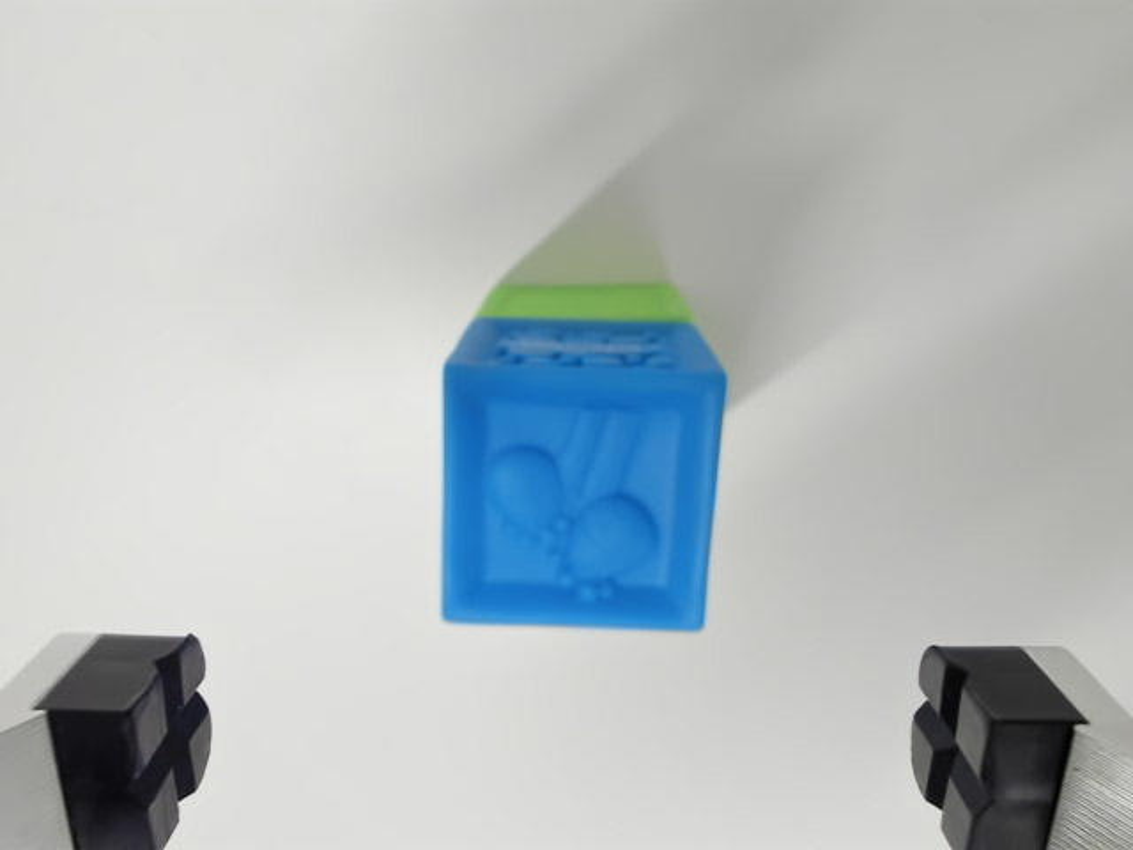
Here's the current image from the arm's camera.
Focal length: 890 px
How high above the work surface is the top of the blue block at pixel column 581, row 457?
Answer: 108 mm
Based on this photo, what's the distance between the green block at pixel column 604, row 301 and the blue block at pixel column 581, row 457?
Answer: 86 mm
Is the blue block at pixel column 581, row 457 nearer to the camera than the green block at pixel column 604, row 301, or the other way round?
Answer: The blue block
